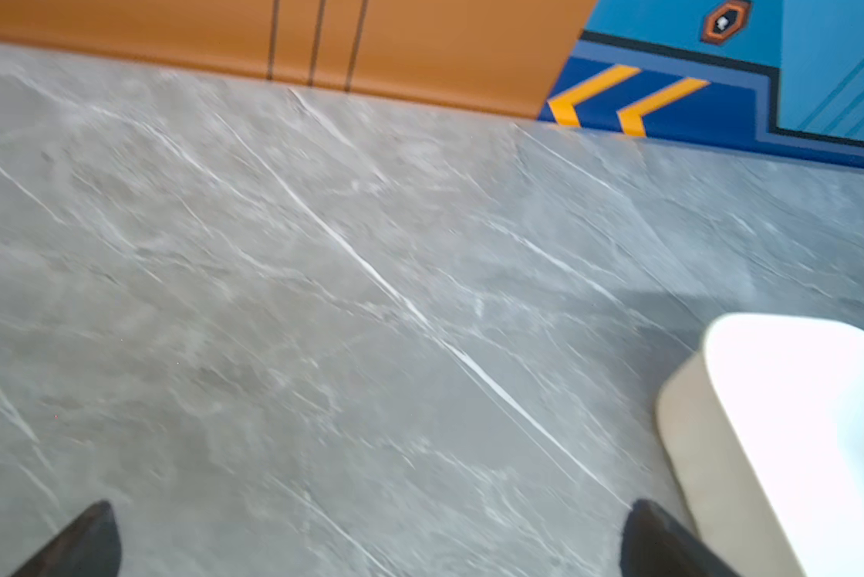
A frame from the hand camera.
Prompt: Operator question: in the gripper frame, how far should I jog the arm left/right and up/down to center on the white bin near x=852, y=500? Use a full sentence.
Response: Move the gripper 29.1 cm to the right and 19.3 cm down.

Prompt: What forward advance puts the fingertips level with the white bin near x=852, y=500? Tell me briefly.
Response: Roughly 15.5 cm ahead of the tips.

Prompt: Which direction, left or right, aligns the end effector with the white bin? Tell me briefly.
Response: Right.

